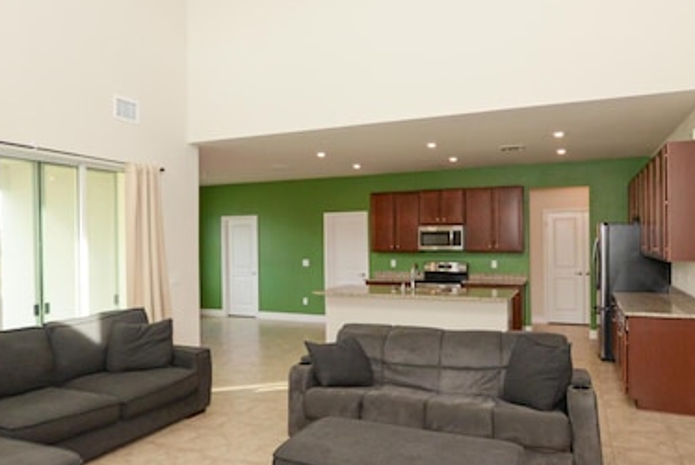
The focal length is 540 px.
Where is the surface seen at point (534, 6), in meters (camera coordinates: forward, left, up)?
(4.81, -1.62, 1.95)

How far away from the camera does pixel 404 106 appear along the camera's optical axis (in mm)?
5265

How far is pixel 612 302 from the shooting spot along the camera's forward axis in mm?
6421

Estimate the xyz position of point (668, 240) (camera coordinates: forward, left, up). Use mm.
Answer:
(4640, -2720, -81)

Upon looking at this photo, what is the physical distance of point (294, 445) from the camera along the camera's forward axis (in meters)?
2.75

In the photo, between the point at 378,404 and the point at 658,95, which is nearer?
the point at 378,404

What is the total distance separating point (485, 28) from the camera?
4969mm

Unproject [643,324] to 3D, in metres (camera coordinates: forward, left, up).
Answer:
(4.62, -2.53, -0.79)

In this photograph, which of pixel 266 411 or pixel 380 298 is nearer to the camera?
pixel 266 411

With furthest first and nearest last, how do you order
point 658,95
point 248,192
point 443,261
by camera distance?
point 248,192 → point 443,261 → point 658,95

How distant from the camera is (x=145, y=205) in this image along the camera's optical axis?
17.9 ft

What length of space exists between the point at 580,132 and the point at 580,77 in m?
1.59

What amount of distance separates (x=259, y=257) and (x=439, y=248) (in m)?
3.76

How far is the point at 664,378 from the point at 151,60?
5.79 m

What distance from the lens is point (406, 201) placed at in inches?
364

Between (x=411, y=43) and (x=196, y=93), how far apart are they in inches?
101

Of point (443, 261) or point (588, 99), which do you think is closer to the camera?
point (588, 99)

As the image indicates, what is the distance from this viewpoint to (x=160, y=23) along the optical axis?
588 centimetres

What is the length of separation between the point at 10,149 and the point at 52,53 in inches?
37.7

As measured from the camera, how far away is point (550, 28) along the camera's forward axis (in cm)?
476

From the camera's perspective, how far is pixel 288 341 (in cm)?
825

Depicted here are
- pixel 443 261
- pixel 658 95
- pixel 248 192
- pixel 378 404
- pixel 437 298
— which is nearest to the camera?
pixel 378 404

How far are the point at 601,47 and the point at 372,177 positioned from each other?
544 centimetres
